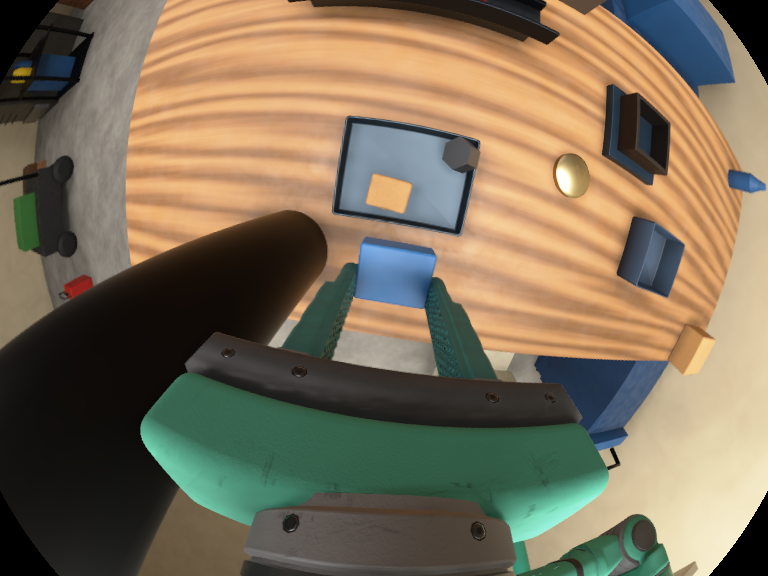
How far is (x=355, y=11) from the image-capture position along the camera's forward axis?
0.225 metres

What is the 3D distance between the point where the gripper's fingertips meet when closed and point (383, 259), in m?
0.028

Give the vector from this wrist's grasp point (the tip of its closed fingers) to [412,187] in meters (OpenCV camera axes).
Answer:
(0.031, -0.130, 0.120)

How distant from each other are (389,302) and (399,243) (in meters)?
0.046

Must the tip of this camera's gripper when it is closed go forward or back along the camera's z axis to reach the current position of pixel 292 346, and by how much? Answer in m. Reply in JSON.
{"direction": "back", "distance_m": 0.113}

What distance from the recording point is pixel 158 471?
6.0 cm

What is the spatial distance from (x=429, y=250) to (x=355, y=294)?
65 millimetres

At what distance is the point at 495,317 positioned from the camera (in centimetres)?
40.0

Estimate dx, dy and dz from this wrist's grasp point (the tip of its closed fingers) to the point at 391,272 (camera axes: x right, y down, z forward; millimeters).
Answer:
(-1, -8, -18)

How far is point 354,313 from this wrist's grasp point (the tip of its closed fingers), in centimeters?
21.0

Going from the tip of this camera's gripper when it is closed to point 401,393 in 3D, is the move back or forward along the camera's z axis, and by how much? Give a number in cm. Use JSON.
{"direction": "back", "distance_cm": 13.9}

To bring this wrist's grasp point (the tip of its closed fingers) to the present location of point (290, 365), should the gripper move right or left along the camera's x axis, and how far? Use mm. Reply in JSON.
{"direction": "left", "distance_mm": 34}

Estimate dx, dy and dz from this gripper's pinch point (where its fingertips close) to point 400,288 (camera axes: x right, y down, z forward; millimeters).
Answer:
(6, 4, -14)

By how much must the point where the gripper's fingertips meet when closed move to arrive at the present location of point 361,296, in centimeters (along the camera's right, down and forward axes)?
(-2.4, 1.0, -1.0)

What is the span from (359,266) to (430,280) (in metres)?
0.053

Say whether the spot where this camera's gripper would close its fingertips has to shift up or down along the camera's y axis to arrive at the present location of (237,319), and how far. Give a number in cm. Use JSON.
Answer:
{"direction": "down", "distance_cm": 2.3}

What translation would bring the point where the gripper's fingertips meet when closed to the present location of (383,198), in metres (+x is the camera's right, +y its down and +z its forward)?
(-0.007, -0.104, 0.094)

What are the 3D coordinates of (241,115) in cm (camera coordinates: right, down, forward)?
(-21.3, -25.8, 29.1)

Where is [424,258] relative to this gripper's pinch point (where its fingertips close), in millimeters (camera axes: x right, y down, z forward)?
(23, -18, -23)

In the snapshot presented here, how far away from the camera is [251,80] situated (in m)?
0.269
